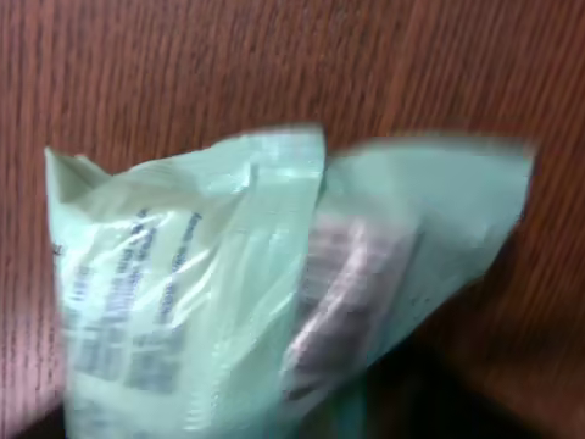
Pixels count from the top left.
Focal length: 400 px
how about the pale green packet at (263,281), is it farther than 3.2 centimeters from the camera yes
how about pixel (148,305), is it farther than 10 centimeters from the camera no
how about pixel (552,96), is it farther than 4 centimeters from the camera yes
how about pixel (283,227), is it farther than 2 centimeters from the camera yes
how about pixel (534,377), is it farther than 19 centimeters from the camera no
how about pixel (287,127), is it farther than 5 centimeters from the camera yes
